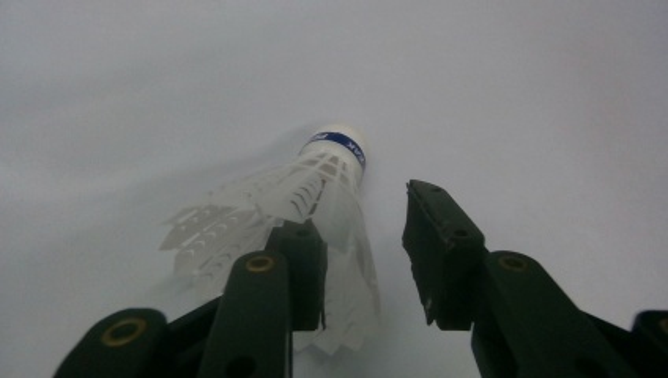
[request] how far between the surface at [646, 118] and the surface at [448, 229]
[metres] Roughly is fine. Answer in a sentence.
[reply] The distance is about 0.25 metres.
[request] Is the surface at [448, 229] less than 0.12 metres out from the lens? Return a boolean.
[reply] true
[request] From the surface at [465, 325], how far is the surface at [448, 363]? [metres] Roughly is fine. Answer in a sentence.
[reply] It comes to 0.06 metres.
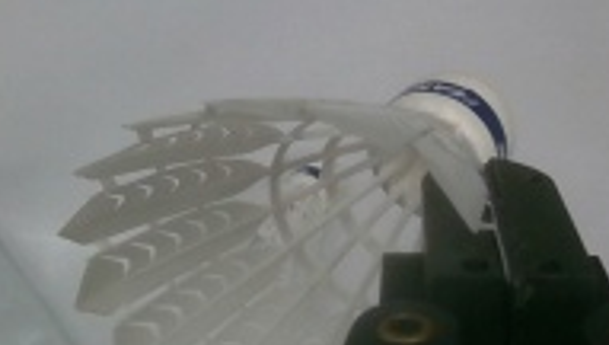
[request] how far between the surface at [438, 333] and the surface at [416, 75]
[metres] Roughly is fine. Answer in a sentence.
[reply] The distance is about 0.34 metres.
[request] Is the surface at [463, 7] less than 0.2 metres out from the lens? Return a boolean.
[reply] false
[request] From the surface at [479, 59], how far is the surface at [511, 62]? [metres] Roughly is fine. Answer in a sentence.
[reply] It comes to 0.02 metres.
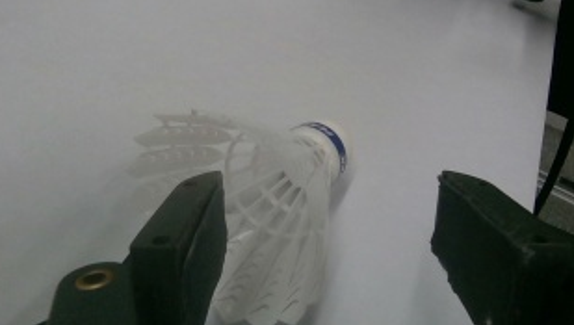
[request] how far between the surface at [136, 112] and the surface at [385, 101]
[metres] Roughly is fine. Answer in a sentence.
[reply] The distance is about 0.12 metres.
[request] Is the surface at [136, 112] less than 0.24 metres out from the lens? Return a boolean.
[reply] true
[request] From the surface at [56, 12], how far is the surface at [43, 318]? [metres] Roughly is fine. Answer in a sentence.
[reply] It comes to 0.16 metres.
